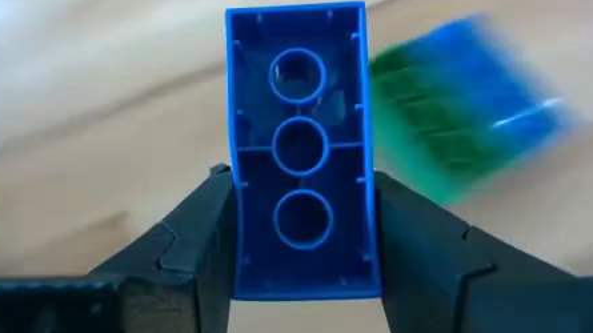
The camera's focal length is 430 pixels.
A gripper closing on the blue block at <295, 44> needs an opening of about 3 cm.
In real life, the blue block at <295, 44> is about 6 cm long.
The blue block at <295, 44> lies at roughly 10 cm from the camera.
